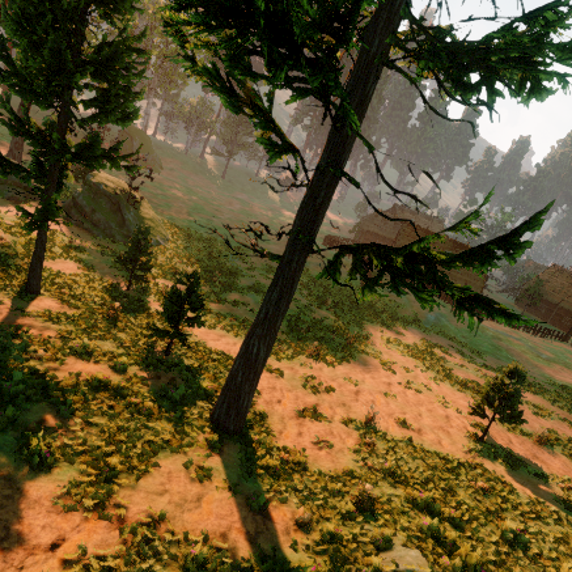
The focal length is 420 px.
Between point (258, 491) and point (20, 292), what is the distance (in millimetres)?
11699

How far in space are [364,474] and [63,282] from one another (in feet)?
48.6

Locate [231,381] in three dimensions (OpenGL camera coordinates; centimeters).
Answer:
(-155, -267, -1159)

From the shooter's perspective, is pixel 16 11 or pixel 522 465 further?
pixel 522 465

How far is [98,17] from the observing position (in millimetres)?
14335

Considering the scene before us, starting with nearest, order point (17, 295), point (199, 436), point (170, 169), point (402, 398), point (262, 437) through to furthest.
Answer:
point (199, 436) → point (262, 437) → point (17, 295) → point (402, 398) → point (170, 169)

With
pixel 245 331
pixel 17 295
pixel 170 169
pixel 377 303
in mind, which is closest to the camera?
pixel 17 295

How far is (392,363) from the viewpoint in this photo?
2434 centimetres

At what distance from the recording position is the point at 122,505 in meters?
7.95

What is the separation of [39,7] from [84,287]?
1106cm

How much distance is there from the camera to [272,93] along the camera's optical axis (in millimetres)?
11524

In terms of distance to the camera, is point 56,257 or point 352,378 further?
point 56,257

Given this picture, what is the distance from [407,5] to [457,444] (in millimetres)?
14791

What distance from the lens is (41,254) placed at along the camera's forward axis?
50.2 feet

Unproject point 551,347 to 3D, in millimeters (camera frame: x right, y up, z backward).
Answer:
(27698, -6468, -44816)

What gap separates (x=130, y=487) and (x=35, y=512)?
1828mm

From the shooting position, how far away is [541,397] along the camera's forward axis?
26.9 metres

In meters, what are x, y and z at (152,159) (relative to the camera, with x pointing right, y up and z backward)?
(-20.47, 19.34, -63.41)

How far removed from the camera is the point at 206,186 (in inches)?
2657

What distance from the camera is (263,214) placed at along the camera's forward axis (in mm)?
64106

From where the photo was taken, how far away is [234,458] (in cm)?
1097

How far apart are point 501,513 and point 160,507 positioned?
32.3 feet
